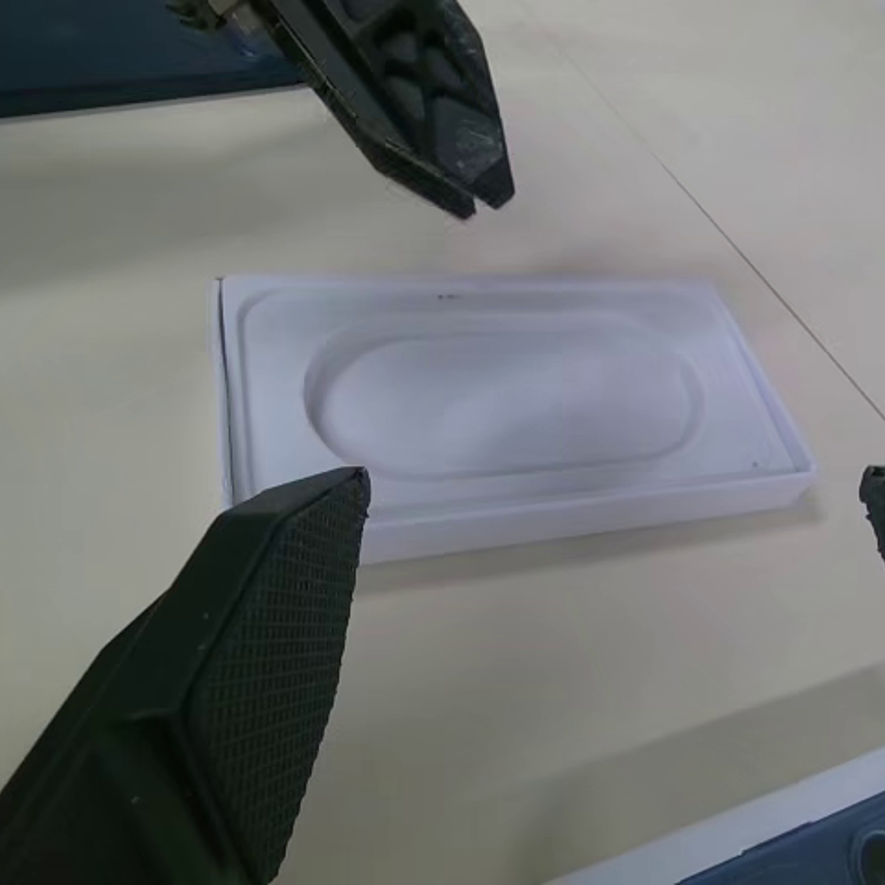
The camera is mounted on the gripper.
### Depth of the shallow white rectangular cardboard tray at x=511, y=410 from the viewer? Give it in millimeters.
230 mm.

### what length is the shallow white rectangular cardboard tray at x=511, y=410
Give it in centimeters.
18.1 cm.

